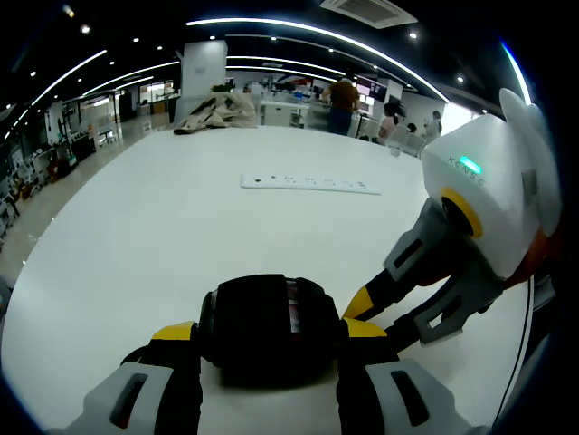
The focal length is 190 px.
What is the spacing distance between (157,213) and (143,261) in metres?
0.094

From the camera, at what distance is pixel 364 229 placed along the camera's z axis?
0.274m

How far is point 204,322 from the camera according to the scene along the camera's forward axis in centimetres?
8.7

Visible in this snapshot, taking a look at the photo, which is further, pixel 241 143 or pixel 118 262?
pixel 241 143

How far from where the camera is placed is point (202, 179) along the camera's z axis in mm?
337

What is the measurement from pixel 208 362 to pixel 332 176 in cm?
41.1

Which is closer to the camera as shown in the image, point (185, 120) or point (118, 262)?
point (118, 262)

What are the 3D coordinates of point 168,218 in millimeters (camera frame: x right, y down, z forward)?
(-156, -15, 244)

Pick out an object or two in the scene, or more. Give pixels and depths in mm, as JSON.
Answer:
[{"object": "tape measure", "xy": [272, 313], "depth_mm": 76}]

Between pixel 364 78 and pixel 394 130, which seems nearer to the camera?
pixel 394 130

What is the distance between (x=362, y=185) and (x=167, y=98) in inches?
242.76

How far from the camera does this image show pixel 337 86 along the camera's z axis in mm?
2040

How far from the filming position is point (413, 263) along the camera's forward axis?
10.9cm

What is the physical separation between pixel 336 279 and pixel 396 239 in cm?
14.8

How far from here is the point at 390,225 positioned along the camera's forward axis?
0.295m

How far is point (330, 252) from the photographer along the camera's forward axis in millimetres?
231

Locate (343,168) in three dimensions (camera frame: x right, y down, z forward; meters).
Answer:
(0.172, -0.161, 0.469)

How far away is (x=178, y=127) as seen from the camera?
737mm
